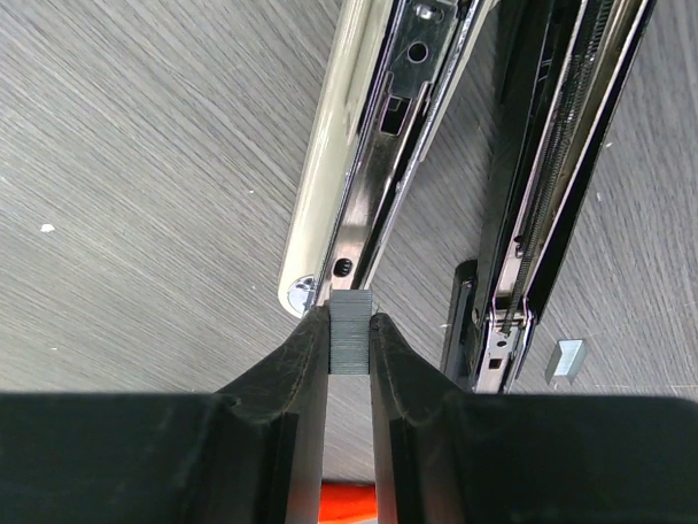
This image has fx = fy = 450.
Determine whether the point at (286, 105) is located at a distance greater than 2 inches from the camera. Yes
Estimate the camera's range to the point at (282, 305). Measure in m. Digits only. 0.194
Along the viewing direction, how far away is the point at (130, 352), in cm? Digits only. 24.1
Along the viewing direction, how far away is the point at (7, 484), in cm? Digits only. 3.0
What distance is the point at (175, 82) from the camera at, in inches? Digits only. 5.1
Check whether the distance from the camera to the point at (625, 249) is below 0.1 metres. No
